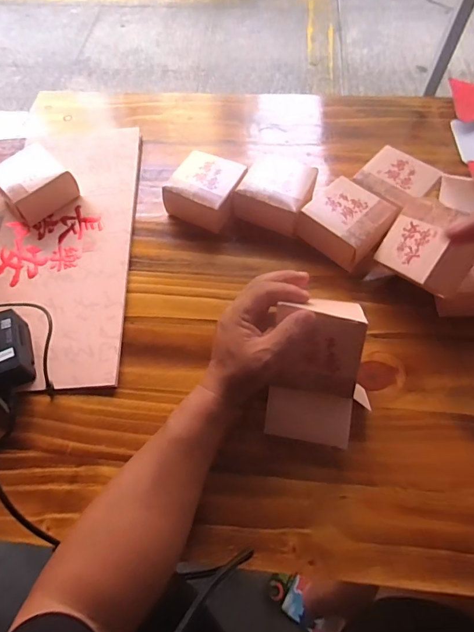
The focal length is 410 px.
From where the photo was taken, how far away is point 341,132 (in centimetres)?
65.6

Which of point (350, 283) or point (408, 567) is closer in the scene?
point (408, 567)

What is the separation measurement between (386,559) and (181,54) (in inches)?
97.63

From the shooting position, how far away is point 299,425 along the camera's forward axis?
0.434 meters

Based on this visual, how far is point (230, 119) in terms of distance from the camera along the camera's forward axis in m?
0.677

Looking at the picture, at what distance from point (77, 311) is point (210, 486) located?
263 millimetres

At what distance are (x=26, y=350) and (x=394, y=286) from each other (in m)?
0.461

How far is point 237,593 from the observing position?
100.2 centimetres

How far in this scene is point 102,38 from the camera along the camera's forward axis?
226.7 centimetres

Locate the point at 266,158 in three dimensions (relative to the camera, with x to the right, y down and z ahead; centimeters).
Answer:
(4.2, -22.8, 57.9)

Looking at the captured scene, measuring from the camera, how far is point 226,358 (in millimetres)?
389

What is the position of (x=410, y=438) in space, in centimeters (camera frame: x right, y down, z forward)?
(18.1, 12.6, 45.0)

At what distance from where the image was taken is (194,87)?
2019 millimetres

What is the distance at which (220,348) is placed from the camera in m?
0.395

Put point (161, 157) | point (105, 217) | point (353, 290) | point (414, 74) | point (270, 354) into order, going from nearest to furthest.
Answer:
point (270, 354), point (353, 290), point (105, 217), point (161, 157), point (414, 74)

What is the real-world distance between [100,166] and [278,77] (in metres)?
1.777

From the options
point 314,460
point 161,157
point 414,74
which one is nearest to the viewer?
point 314,460

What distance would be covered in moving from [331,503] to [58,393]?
314mm

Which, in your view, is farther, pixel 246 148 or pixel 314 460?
pixel 246 148

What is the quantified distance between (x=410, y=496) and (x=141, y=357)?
1.046 feet

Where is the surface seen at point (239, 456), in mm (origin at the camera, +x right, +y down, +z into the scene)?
(2, 145, 443)

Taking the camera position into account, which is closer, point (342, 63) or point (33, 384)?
point (33, 384)

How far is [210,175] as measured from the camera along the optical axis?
1.804ft
